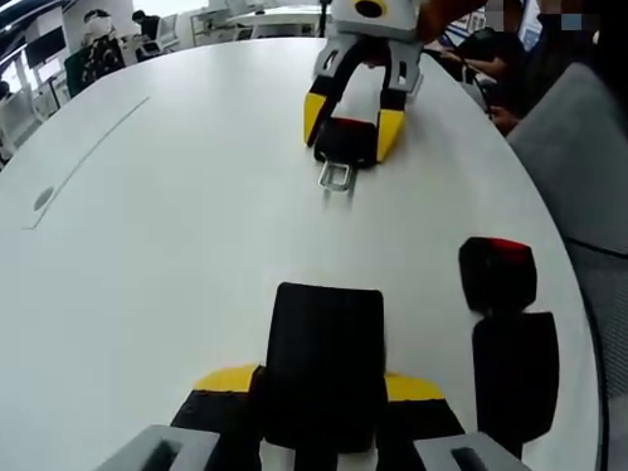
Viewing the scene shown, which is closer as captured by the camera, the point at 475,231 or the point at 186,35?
the point at 475,231

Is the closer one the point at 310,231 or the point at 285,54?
the point at 310,231

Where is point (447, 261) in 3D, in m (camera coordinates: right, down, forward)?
(0.093, 0.017, 0.168)

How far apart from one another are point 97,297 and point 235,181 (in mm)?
143

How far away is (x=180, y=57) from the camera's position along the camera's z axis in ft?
1.736

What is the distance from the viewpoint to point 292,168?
0.722 feet

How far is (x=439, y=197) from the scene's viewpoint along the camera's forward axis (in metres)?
0.206

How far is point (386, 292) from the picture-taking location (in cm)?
15.4

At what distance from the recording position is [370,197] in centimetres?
20.2

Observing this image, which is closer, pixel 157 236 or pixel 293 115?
pixel 157 236

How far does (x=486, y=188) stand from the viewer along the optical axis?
219mm

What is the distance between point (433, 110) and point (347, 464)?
39.0 centimetres

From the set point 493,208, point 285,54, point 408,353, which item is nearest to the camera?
point 408,353

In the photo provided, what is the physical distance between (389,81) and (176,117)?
25.7 cm

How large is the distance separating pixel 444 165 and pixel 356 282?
0.530 feet

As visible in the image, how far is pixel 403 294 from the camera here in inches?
6.05

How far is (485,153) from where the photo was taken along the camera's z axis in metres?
0.259

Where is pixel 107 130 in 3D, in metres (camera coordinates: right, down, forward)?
(-0.310, -0.162, 0.290)

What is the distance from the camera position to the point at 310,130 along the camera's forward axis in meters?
0.227

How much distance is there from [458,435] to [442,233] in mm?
154

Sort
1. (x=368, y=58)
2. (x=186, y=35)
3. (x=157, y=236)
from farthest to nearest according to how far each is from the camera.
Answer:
(x=186, y=35)
(x=368, y=58)
(x=157, y=236)

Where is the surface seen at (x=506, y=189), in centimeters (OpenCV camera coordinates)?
(19.9, -5.0, 22.2)

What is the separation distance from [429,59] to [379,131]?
20.76 inches
